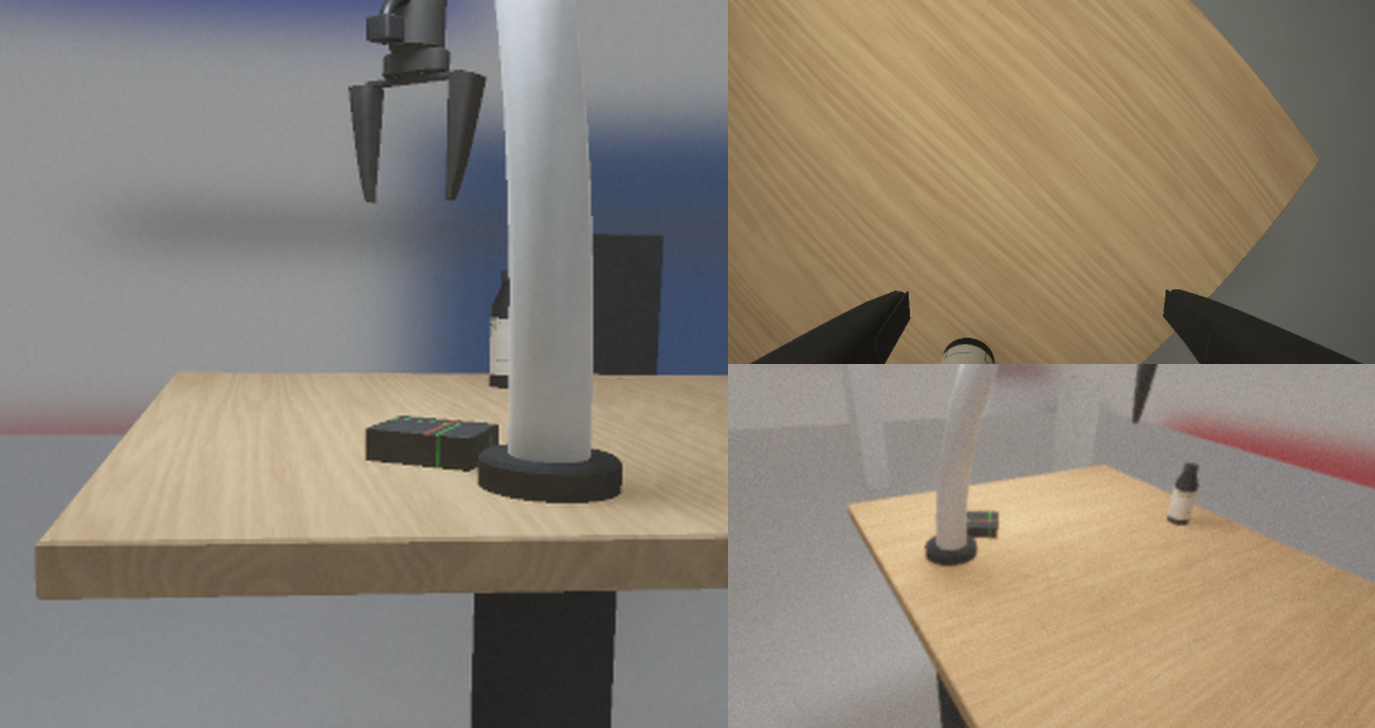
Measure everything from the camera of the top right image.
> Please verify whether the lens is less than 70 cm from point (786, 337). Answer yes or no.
yes
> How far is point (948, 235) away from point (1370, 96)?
roughly 1630 mm
